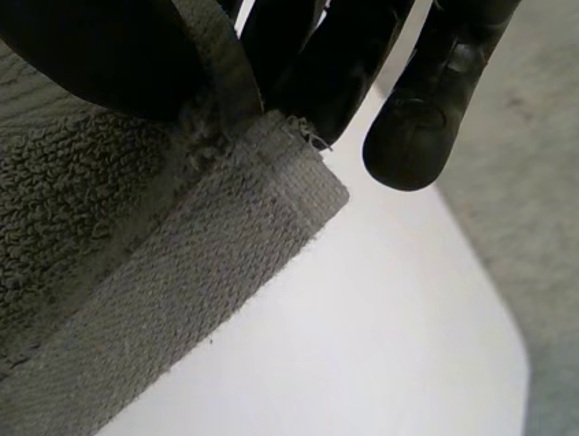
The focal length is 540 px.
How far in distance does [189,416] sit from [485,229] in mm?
450

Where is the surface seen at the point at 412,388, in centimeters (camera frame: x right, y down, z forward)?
(7.7, 10.8, 35.7)

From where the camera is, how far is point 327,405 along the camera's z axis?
0.280 m

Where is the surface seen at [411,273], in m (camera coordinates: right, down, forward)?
(0.094, 0.043, 0.434)

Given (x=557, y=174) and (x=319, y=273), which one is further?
(x=557, y=174)

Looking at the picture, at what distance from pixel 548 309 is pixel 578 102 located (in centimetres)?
21.0

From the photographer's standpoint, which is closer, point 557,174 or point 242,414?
point 242,414

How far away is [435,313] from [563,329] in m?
0.220

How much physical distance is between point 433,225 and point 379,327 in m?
0.195

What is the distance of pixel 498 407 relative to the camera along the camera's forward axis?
464mm

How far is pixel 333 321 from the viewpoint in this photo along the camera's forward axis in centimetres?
31.6

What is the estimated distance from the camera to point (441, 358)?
1.355 feet

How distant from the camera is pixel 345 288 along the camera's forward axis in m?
0.344

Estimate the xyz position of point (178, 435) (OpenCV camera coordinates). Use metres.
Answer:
(-0.041, 0.081, 0.201)

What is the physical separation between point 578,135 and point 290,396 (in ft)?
1.326

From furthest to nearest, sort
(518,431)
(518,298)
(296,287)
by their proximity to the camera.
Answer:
(518,298), (518,431), (296,287)

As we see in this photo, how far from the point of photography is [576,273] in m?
0.559

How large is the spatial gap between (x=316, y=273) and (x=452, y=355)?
16.9 cm

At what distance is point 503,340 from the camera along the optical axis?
1.787 ft

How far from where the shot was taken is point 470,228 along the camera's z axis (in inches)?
23.22

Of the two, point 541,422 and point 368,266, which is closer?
point 368,266

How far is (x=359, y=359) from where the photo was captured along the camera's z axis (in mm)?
322

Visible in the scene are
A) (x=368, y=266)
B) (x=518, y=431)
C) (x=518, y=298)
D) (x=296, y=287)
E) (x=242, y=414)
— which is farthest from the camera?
(x=518, y=298)
